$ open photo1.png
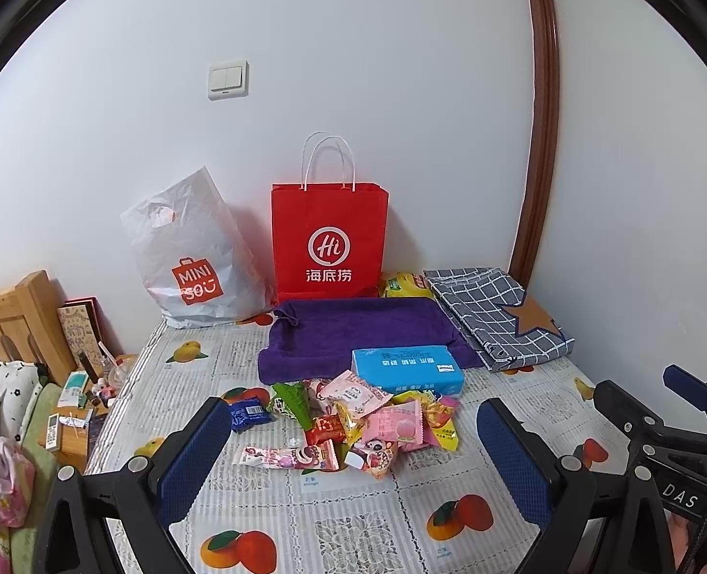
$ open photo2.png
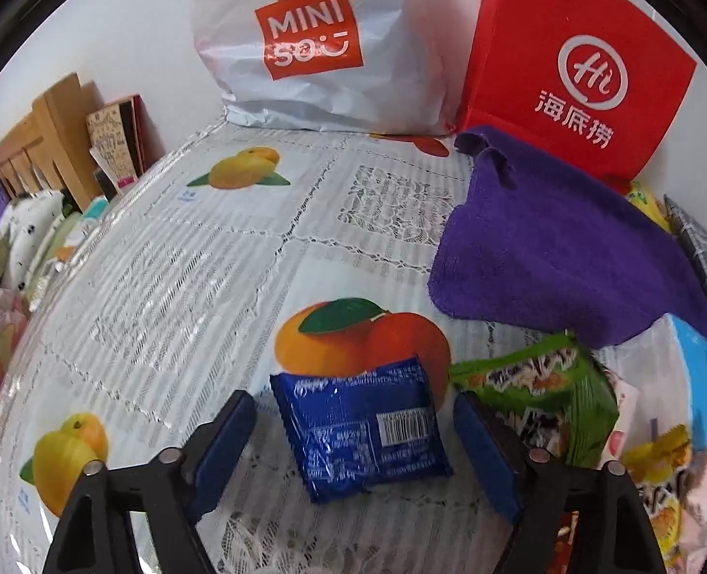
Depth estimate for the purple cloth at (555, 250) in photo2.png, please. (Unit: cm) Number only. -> 19
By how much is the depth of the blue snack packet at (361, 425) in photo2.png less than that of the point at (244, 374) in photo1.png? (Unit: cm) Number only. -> 36
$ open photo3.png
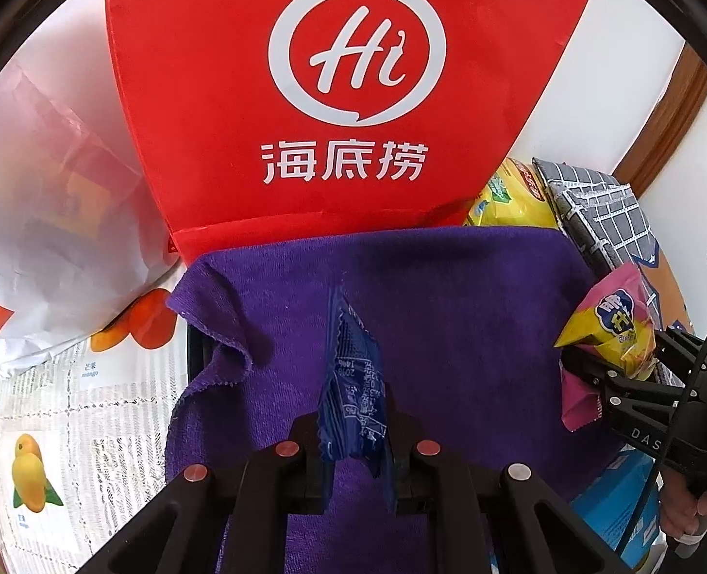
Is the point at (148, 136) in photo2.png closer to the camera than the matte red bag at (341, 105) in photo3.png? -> No
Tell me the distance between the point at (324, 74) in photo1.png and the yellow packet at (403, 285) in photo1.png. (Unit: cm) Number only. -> 52
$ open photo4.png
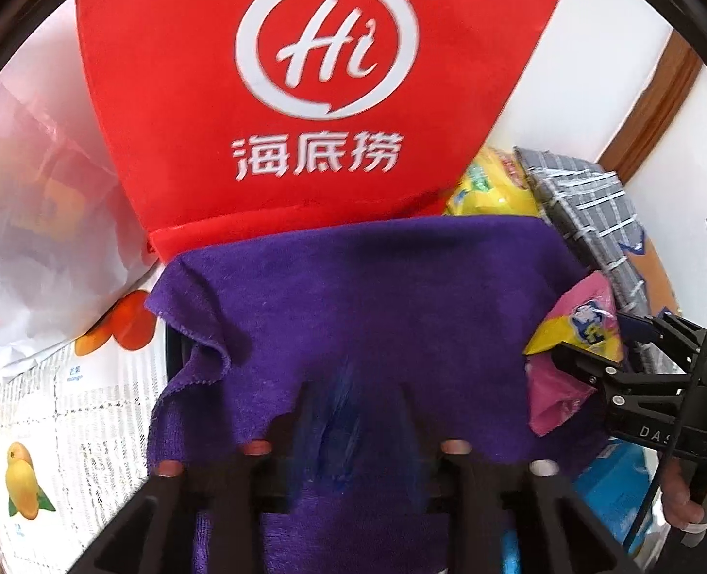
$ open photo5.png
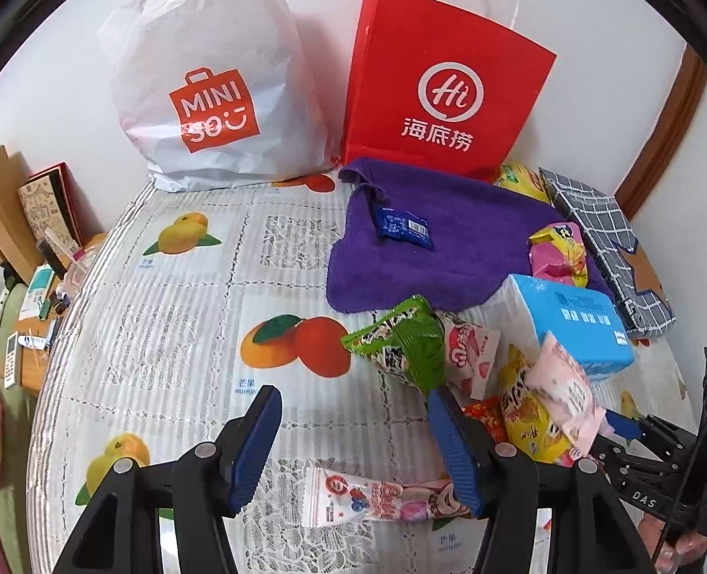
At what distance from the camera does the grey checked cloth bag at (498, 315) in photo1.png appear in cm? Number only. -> 63
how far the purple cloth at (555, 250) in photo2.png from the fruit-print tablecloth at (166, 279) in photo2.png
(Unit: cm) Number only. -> 26
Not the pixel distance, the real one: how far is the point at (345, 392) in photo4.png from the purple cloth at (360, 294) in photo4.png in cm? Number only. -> 7
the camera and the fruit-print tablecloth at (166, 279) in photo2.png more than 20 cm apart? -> No
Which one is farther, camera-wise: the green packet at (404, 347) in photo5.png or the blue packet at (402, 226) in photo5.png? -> blue packet
